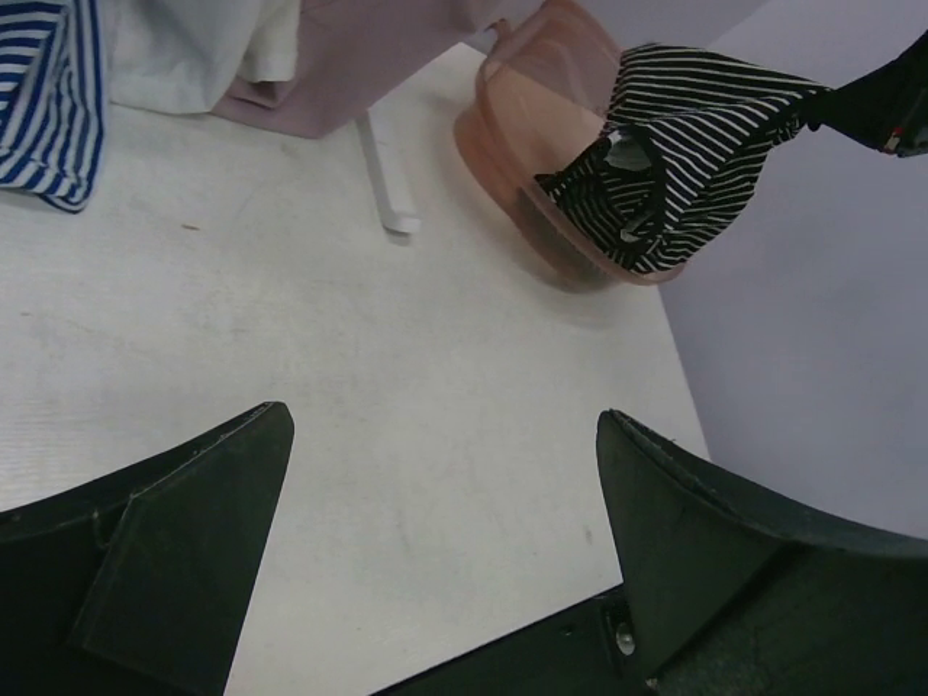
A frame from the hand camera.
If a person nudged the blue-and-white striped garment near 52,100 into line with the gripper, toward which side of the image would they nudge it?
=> right
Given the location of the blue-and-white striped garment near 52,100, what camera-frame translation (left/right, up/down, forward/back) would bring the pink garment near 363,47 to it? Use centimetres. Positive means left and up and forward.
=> +18.4, -7.2, -7.2
